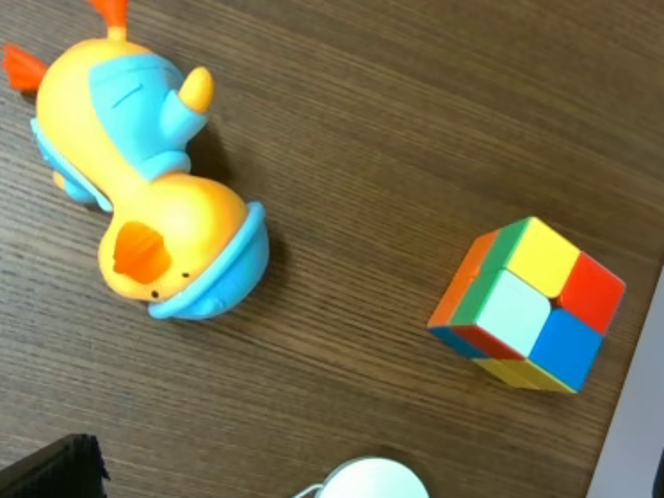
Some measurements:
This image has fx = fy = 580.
After turning this image 90 degrees to the right, is the yellow-and-blue duck toy in the top or bottom half? Format: JSON Answer: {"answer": "top"}
Which direction, right or left, would you tug the yellow-and-blue duck toy to get it nearer the middle of the image? Format: JSON Answer: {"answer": "right"}
